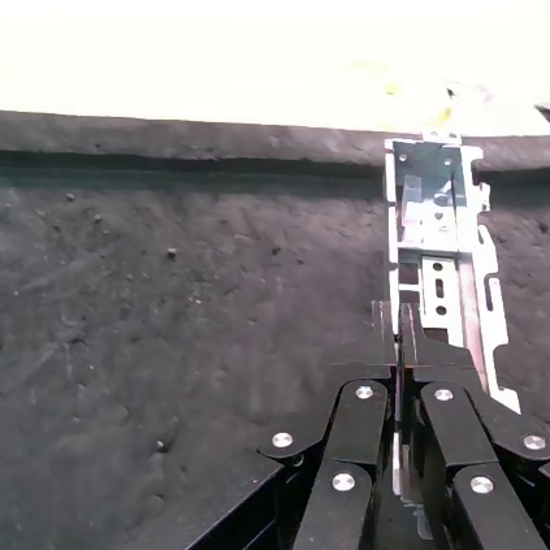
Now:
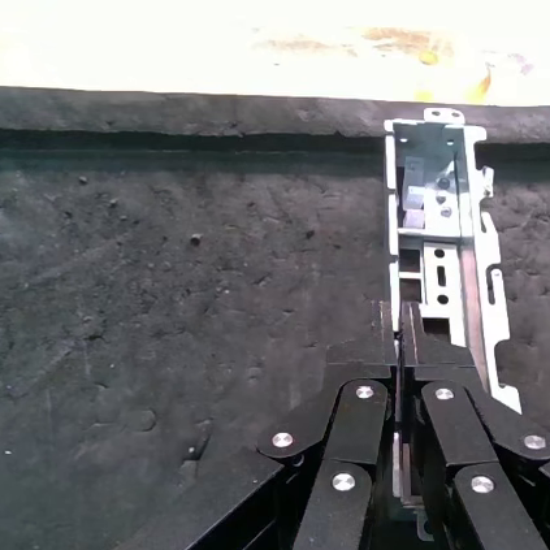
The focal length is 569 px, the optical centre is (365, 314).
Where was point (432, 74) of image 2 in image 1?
[396, 104]
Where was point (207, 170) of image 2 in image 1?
[184, 190]
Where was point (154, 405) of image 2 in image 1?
[128, 402]
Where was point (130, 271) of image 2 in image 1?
[111, 281]
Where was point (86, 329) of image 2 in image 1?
[69, 333]
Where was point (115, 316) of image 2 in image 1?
[95, 322]
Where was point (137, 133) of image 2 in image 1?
[121, 155]
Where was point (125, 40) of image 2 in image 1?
[113, 68]
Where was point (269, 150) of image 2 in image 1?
[243, 172]
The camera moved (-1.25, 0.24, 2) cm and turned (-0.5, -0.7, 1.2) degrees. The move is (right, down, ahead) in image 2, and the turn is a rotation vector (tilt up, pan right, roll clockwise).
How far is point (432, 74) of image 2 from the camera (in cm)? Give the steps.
Match in image 1: (396, 104)
Lens distortion: small
Without the rotation = (396, 104) rotated by (0.5, 0.7, -1.2) degrees = (399, 98)
Parallax in x = 399 - 432 = -33 px
Pixels from centre = 399 - 365 = 34 px
Depth = (focal length * move right - pixels from centre * move ahead) / parallax = (569 * (-1.25) - 34 * 2) / (-33) = (-711.25 - 68) / (-33) = -779.25 / (-33) = 23.6 cm
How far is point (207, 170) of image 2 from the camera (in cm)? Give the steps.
Match in image 1: (184, 190)
Lens distortion: small
Without the rotation = (184, 190) rotated by (0.5, 0.7, -1.2) degrees = (189, 189)
Parallax in y = 189 - 170 = 19 px
Pixels from centre = 189 - 314 = -125 px
Depth = (focal length * move down - pixels from centre * move ahead) / parallax = (569 * 0.24 - (-125) * 2) / 19 = (136.56 - (-250)) / 19 = 386.56 / 19 = 20.3 cm
